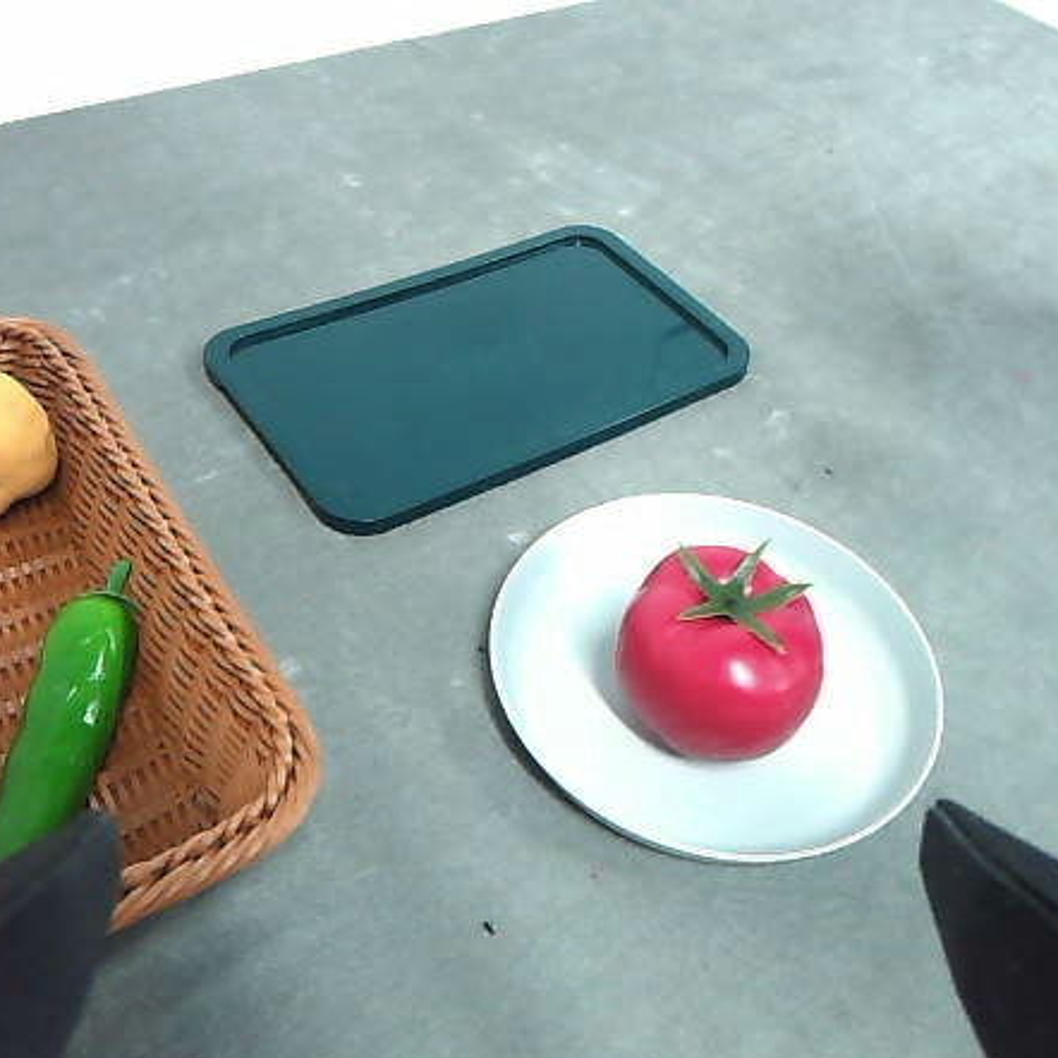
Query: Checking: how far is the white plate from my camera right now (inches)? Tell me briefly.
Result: About 17.5 inches.
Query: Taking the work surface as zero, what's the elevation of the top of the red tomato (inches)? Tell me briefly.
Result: Its top is 2.1 inches up.
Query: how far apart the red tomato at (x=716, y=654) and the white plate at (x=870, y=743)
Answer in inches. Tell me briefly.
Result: It comes to 3.4 inches.
